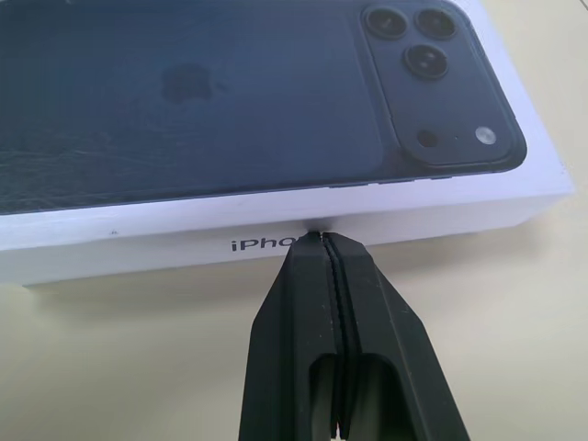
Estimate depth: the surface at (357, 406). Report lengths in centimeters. approx. 6.1 cm
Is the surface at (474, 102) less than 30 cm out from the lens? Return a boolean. true
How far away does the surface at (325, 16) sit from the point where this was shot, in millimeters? approx. 113 mm
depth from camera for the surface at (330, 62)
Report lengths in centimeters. approx. 10.7 cm
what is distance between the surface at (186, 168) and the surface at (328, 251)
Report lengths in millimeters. approx. 40 mm
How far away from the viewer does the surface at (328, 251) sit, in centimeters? approx. 8.1 cm
